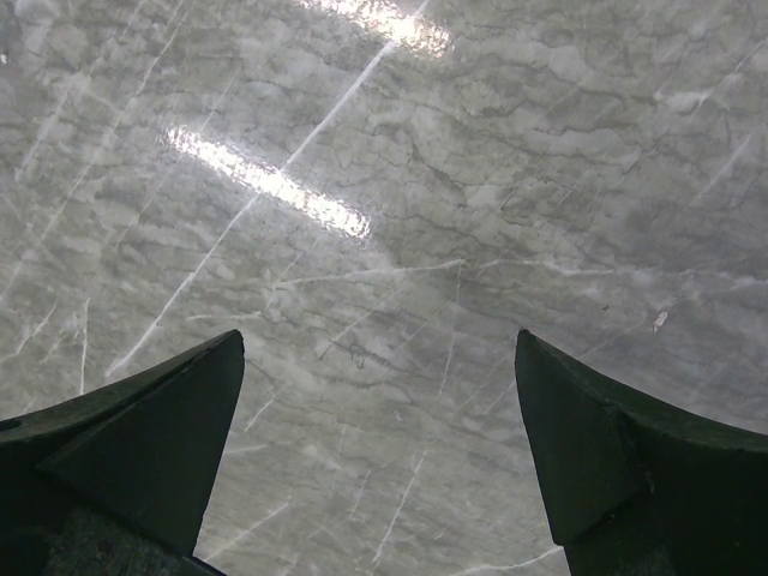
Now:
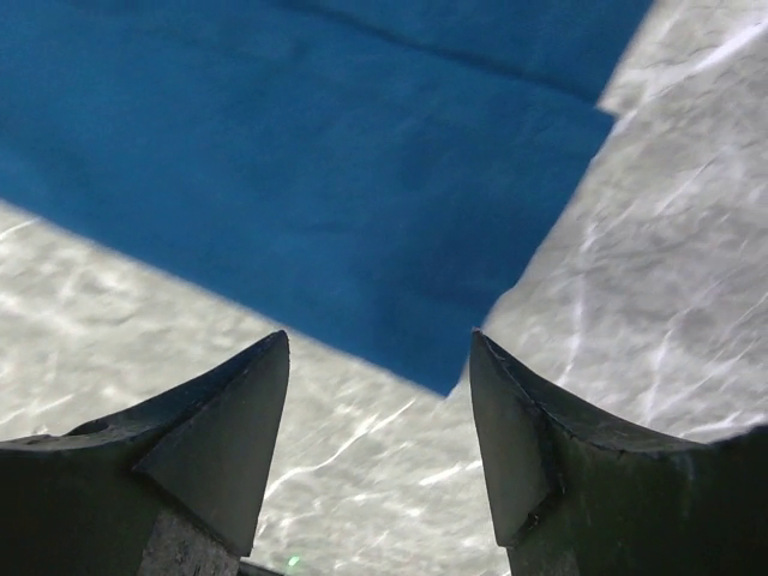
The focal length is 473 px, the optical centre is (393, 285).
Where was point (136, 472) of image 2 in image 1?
on the gripper
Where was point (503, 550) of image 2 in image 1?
on the gripper
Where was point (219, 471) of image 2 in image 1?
on the gripper
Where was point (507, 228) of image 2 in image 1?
out of view
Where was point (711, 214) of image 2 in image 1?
out of view
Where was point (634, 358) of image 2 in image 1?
out of view
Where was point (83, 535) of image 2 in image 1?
on the gripper
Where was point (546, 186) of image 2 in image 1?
out of view
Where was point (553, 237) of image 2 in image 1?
out of view
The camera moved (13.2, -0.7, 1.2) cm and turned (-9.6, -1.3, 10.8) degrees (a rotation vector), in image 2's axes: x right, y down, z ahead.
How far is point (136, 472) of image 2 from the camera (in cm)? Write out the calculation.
Same point in image 1: it moves with the camera, so can't triangulate
Depth by eye ≈ 6.3 cm
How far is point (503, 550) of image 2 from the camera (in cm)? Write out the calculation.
Same point in image 1: it moves with the camera, so can't triangulate
Depth by eye ≈ 10.1 cm
